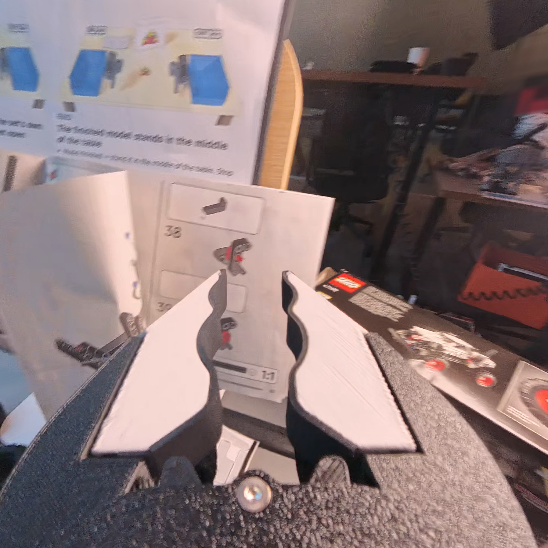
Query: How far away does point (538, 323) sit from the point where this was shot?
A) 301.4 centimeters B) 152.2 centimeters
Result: B) 152.2 centimeters
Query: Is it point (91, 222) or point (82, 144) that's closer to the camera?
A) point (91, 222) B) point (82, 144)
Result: A) point (91, 222)
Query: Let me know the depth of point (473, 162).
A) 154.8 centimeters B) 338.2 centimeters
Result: A) 154.8 centimeters
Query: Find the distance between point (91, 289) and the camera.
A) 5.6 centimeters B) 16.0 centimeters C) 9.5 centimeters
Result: B) 16.0 centimeters
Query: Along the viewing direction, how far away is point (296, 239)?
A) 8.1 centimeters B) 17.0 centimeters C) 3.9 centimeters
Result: B) 17.0 centimeters
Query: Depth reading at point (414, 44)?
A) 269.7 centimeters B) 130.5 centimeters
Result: A) 269.7 centimeters
